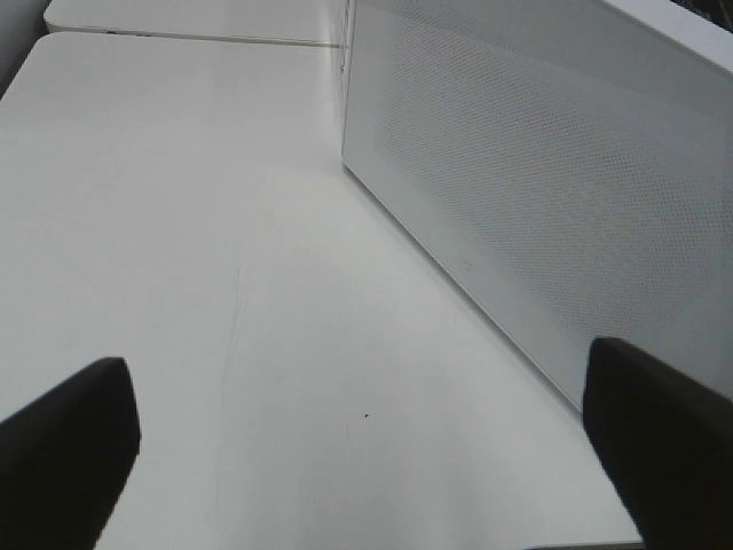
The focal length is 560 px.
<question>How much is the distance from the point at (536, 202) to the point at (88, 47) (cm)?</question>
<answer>Best guess: 52.8 cm.</answer>
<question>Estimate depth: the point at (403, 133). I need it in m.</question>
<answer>It's 0.414 m away.</answer>
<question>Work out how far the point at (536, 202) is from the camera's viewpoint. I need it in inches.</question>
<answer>The depth is 12.7 in.</answer>
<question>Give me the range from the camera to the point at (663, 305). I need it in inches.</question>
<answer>Roughly 10.9 in.</answer>
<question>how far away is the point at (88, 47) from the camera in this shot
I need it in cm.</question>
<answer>That's 61.6 cm.</answer>
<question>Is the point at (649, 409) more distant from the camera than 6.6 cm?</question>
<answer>Yes</answer>
